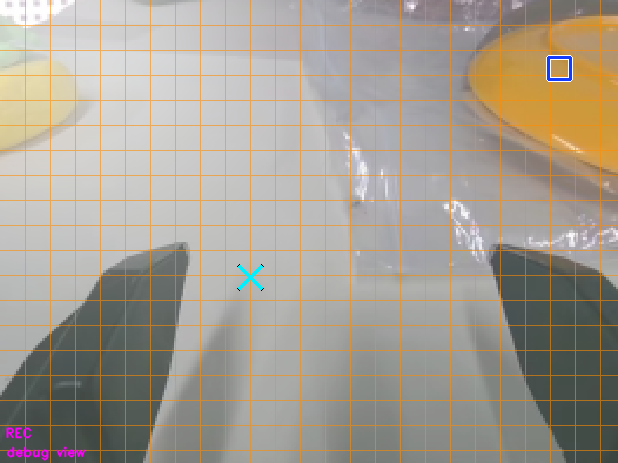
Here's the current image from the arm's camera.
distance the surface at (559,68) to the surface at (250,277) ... 17.0 cm
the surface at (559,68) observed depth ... 20.6 cm
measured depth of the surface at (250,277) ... 15.1 cm
